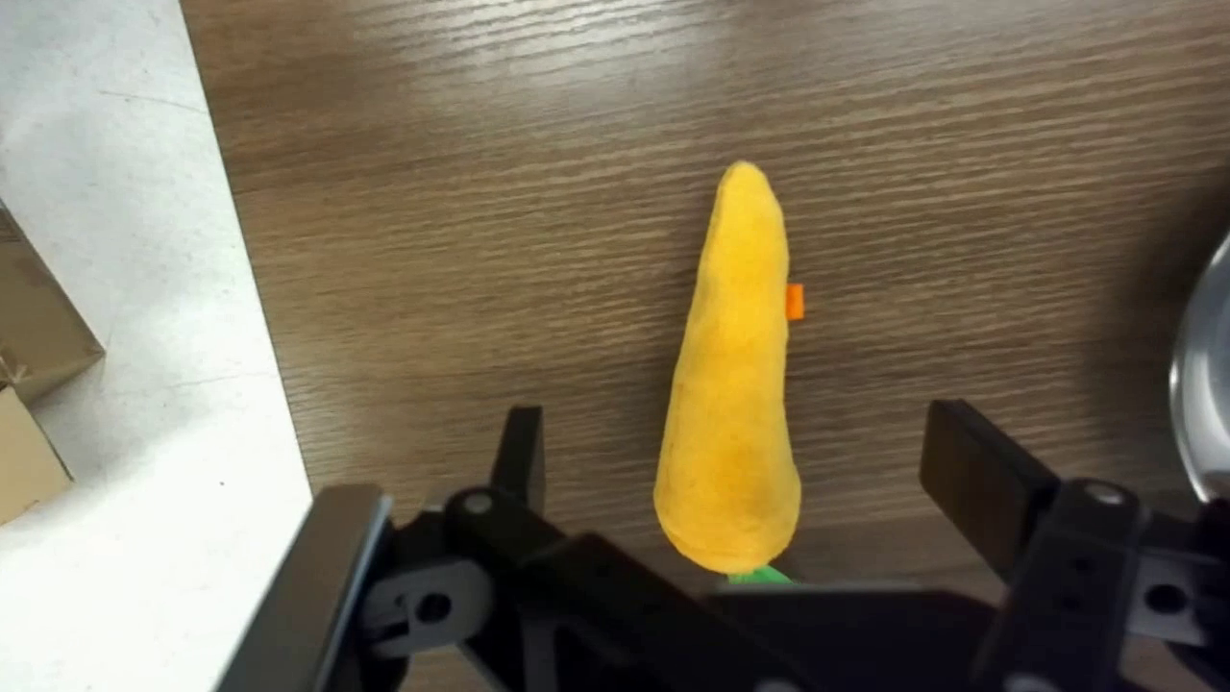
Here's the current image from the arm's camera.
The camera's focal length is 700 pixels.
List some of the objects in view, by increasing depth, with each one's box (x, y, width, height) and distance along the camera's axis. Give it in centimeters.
- yellow plush carrot: [654, 162, 148, 412], 18.9 cm
- brown cardboard box: [0, 203, 103, 200], 96.8 cm

